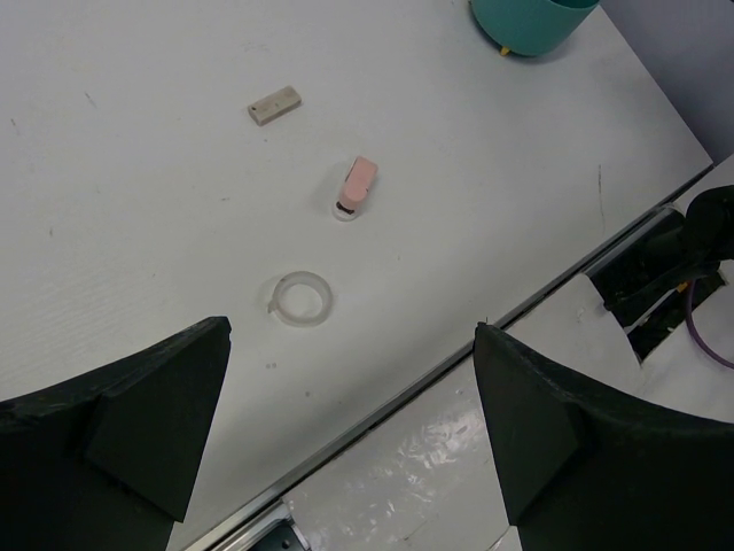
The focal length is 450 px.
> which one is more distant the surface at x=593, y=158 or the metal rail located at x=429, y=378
the surface at x=593, y=158
